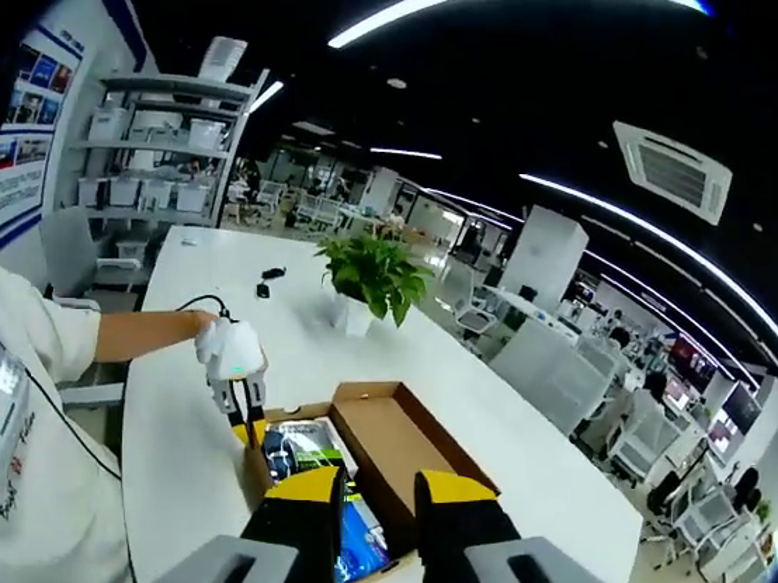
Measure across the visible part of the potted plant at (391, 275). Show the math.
Actual size ≈ 30.0 cm
Endpoints: (335, 289), (427, 268)
Size in the image = sqrt((427 - 335)^2 + (289 - 268)^2) = 94 px
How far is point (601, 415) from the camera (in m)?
2.035
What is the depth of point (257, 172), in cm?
494.3
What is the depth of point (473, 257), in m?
5.278
